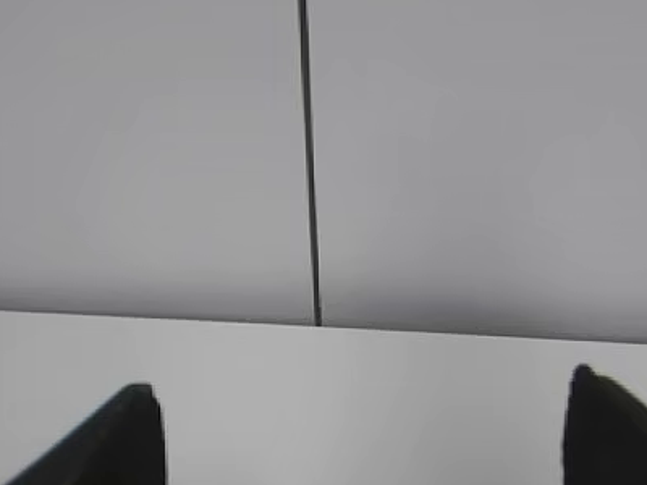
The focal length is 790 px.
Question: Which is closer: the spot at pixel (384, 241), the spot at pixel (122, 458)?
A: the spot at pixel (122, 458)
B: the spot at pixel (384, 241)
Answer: A

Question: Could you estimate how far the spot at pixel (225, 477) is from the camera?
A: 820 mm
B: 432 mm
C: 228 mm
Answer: B

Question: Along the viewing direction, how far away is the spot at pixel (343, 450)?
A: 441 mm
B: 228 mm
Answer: A

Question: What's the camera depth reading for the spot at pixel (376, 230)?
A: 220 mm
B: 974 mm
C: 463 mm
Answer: C

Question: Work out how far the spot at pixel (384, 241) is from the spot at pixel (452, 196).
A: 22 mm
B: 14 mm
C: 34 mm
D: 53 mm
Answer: D

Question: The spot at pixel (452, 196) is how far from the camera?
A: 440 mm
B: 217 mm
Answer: A

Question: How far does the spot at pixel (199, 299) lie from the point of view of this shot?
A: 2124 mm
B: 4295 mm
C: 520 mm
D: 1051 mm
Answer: C

